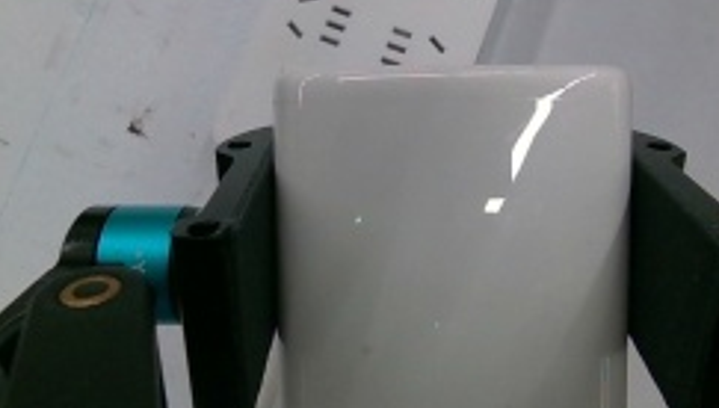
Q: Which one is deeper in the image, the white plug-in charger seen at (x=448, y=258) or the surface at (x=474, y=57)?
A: That would be the surface at (x=474, y=57).
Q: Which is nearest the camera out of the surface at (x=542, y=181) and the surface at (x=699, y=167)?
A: The surface at (x=542, y=181) is nearer the lens.
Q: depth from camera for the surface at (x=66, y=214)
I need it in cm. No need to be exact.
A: 28 centimeters from the camera.
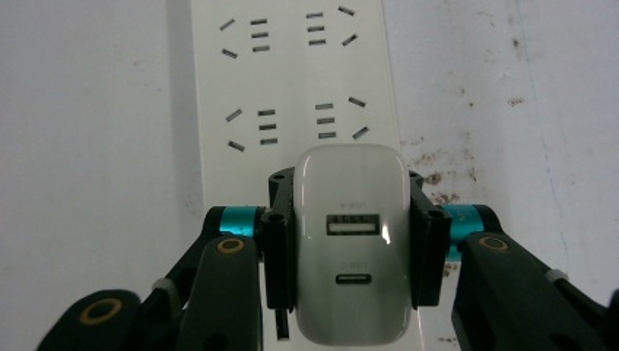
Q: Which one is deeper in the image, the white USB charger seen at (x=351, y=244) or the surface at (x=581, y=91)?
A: That would be the surface at (x=581, y=91).
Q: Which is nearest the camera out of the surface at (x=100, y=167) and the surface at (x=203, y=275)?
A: The surface at (x=203, y=275) is nearer the lens.
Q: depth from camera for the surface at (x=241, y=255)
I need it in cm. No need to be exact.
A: 7 centimeters from the camera.
